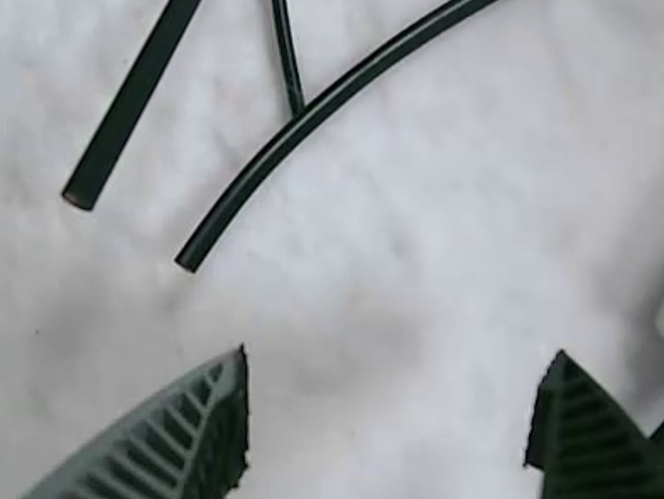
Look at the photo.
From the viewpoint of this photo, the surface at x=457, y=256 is 0.156 metres away.
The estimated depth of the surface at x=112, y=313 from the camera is 0.166 metres.
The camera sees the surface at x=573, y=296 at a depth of 0.152 metres.
